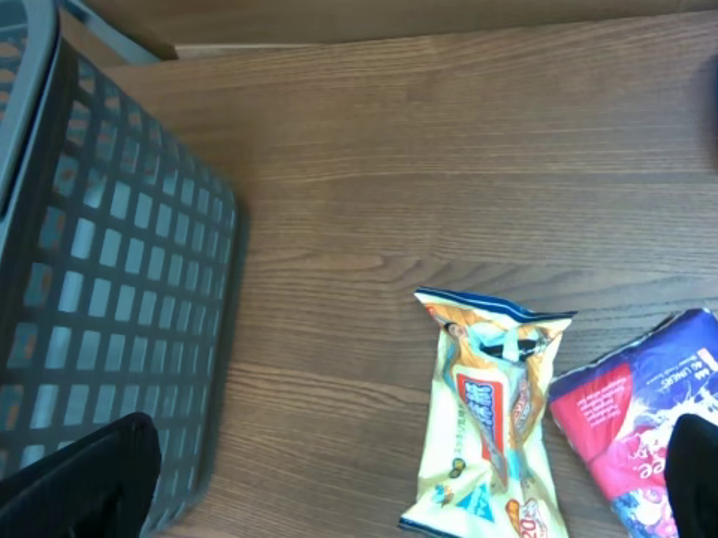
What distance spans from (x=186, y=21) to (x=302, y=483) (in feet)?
1.959

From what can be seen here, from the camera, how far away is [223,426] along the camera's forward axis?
1.668ft

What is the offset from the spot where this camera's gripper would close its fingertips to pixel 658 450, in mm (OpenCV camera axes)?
(191, 87, 209)

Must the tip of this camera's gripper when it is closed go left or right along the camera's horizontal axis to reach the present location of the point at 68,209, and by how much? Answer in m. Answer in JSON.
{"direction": "left", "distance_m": 0.193}

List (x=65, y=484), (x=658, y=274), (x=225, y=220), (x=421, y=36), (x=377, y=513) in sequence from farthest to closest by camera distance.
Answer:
(x=421, y=36) > (x=225, y=220) > (x=377, y=513) > (x=658, y=274) > (x=65, y=484)

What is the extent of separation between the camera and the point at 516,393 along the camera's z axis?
0.343 metres

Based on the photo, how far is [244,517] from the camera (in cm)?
47.7

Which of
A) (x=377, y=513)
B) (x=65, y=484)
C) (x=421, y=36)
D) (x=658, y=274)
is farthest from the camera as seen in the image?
(x=421, y=36)

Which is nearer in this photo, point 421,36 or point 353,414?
point 353,414

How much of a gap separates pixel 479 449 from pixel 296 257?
265 millimetres

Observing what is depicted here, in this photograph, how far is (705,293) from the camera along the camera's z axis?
0.368 m

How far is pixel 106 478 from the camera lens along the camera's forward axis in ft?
0.276

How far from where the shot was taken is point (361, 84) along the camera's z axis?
1.798ft

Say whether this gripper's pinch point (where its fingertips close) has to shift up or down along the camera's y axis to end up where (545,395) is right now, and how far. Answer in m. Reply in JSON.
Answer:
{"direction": "down", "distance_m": 0.064}

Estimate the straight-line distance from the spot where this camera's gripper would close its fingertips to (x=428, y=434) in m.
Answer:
0.348

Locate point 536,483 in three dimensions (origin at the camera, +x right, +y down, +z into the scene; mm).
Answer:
(137, 166, 364)

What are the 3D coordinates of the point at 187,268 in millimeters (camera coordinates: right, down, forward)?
(-148, -1, 439)

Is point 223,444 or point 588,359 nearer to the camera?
point 588,359

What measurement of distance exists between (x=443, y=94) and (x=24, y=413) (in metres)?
0.440

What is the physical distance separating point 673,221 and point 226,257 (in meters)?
0.414

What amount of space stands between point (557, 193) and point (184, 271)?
340mm

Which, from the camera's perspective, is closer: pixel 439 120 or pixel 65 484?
pixel 65 484

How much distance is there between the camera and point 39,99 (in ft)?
0.952

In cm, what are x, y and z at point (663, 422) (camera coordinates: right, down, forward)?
(20.5, 10.4, 30.8)

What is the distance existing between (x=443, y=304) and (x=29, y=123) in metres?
0.294

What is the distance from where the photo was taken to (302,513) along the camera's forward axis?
0.455 meters

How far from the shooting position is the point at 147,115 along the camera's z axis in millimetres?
403
